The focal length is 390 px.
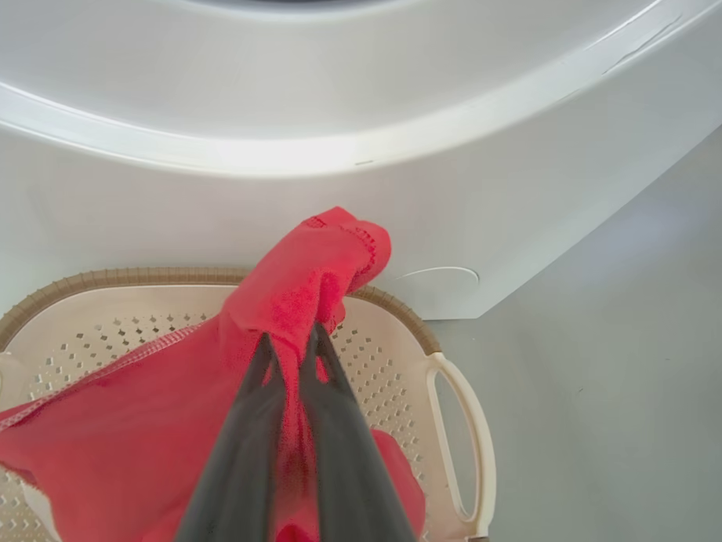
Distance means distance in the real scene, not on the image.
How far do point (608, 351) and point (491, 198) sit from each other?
351mm

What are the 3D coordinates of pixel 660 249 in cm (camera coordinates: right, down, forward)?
(46.4, -3.3, 66.1)

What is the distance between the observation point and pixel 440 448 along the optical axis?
0.809 ft

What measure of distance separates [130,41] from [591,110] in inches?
8.82

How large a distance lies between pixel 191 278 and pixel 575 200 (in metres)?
0.267

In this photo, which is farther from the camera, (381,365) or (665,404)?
(665,404)

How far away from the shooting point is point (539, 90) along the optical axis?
0.201 meters

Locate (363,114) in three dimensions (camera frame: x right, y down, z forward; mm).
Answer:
(1, -80, 199)

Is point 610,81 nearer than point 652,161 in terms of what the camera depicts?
Yes

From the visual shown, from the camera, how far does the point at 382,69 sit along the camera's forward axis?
18.2cm

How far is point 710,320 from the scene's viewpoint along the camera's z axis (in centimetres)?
59.6

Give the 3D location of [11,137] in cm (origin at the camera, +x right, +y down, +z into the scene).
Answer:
(-15.0, -5.8, 14.3)

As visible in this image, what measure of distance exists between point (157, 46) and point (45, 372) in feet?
0.710

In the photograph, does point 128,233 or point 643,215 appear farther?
point 643,215

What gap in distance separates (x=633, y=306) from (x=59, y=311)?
64.9cm

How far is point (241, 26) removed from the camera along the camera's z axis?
0.148 m

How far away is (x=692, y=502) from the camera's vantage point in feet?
1.375

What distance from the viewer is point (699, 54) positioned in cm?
19.9

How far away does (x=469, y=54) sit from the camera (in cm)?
18.6

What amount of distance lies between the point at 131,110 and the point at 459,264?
261 millimetres

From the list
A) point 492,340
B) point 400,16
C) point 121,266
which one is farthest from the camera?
point 492,340

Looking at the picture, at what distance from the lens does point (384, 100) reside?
19.5cm

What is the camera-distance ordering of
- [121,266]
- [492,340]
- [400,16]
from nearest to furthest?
1. [400,16]
2. [121,266]
3. [492,340]
